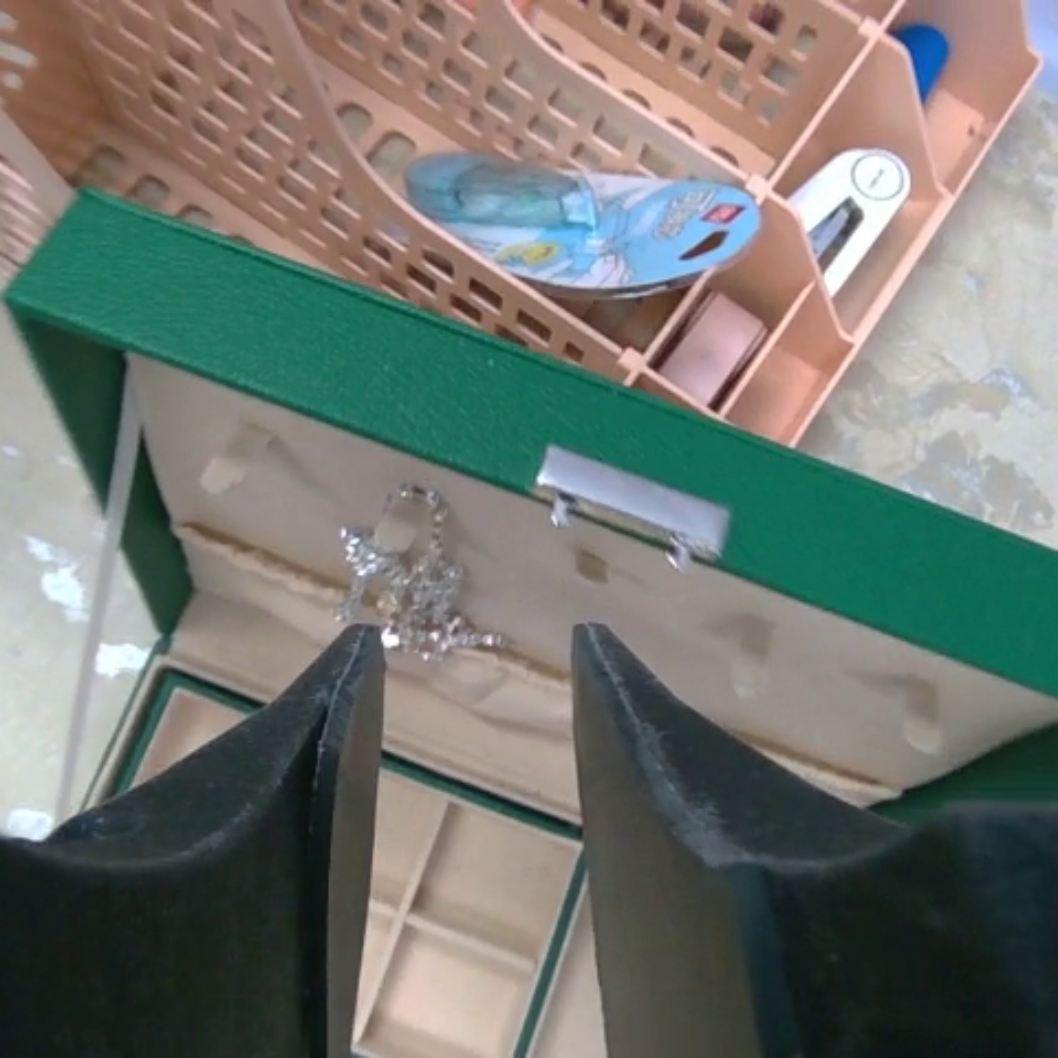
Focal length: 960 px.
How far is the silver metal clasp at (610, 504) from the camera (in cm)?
15.4
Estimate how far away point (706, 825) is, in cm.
7.3
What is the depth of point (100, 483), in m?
0.224
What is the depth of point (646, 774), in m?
0.087
